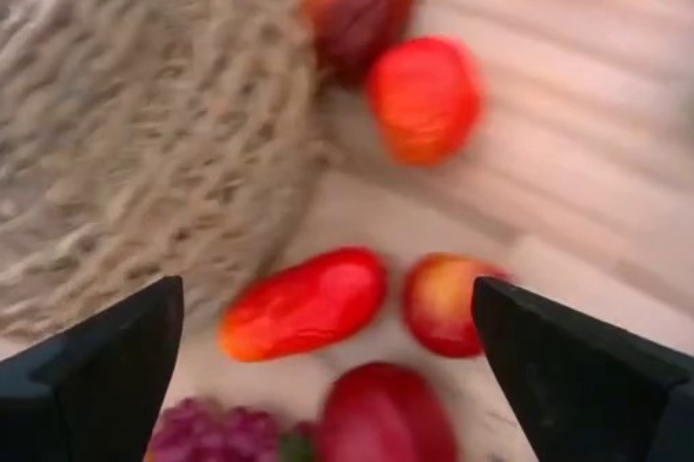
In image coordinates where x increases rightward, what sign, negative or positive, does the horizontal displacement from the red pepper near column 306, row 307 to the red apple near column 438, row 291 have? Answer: positive
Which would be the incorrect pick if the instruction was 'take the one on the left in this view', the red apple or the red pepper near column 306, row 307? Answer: the red apple
